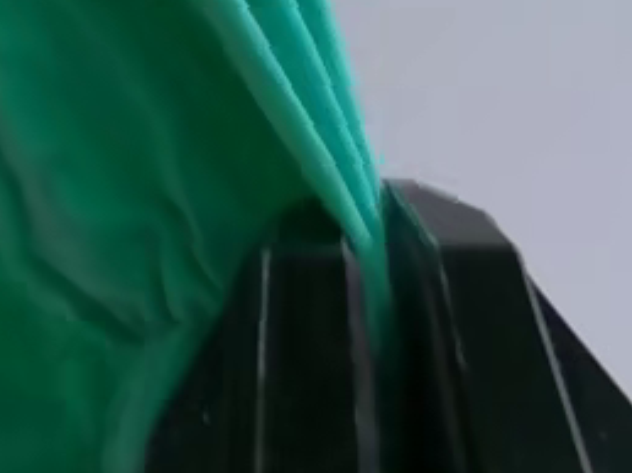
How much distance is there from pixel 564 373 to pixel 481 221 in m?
0.01

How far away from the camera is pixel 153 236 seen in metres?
0.10

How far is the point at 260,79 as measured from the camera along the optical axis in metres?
0.08

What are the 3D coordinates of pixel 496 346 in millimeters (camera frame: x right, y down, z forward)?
(13, 8, 68)

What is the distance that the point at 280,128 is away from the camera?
78 millimetres

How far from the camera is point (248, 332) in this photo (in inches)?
2.66

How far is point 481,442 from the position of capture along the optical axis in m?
0.06

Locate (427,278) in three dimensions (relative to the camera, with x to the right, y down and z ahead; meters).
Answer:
(0.008, 0.003, 0.073)

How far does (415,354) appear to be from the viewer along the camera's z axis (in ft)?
0.24

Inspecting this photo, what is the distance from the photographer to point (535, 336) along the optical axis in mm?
69

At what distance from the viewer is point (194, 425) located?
6.4cm

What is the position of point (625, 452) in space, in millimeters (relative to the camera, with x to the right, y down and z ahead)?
(21, 14, 64)

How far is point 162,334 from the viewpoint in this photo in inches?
4.06
